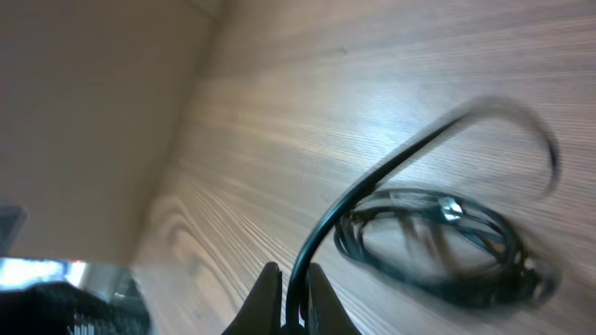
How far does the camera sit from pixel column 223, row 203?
Somewhere near 0.521 metres.
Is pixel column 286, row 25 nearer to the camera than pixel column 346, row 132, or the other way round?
The closer one is pixel column 346, row 132.
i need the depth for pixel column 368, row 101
Roughly 0.345 metres from the viewpoint.
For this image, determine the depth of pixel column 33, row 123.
Roughly 0.597 metres.
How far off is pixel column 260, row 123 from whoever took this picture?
Roughly 0.500 metres.
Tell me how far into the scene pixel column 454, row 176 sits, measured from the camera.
0.255 metres or so.
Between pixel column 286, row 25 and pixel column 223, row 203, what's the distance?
It comes to 0.324 metres.
